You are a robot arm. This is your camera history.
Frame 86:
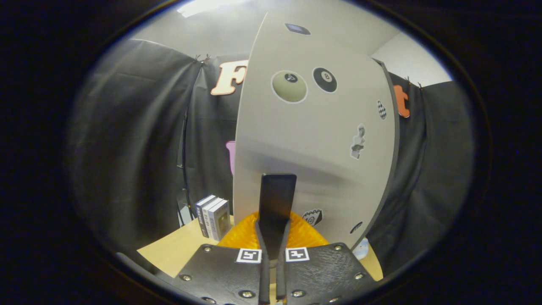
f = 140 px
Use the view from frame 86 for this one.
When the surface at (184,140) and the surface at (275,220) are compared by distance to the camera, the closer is the surface at (275,220).
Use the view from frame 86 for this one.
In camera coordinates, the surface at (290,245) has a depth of 7.8 cm.
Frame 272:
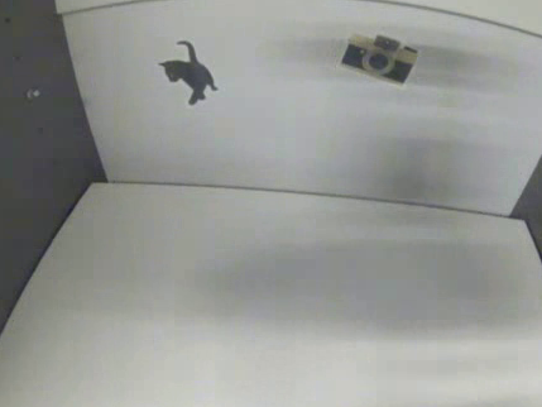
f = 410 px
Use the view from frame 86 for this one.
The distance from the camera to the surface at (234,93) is 69.4 cm.
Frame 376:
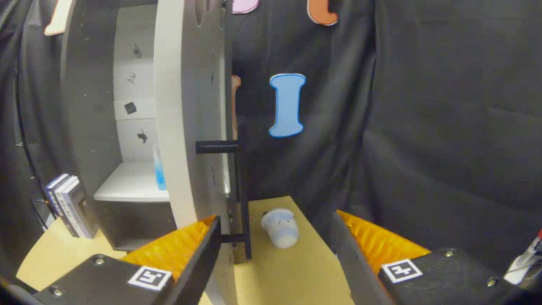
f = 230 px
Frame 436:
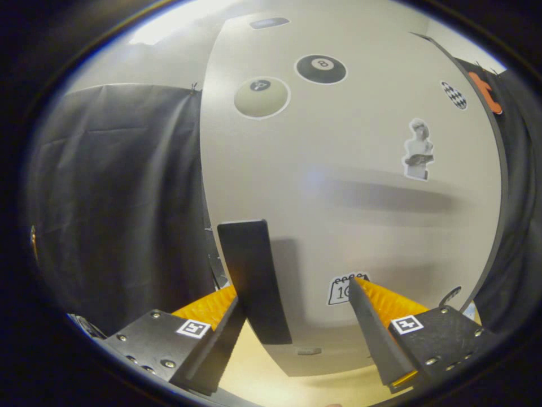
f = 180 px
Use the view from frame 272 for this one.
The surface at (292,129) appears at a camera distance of 28.6 cm.
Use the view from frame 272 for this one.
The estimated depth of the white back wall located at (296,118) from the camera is 27.9 cm.
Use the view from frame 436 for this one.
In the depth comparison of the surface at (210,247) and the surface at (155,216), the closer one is the surface at (155,216).
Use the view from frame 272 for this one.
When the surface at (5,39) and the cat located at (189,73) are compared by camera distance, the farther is the cat located at (189,73).
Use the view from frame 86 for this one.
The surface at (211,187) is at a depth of 78.8 cm.
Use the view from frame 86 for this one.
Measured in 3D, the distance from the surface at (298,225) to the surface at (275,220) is 2.4 cm.
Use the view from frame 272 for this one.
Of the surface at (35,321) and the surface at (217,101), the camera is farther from the surface at (217,101).
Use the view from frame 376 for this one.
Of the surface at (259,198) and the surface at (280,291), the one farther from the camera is the surface at (259,198).
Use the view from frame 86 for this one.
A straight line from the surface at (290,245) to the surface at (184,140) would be 90.6 cm long.
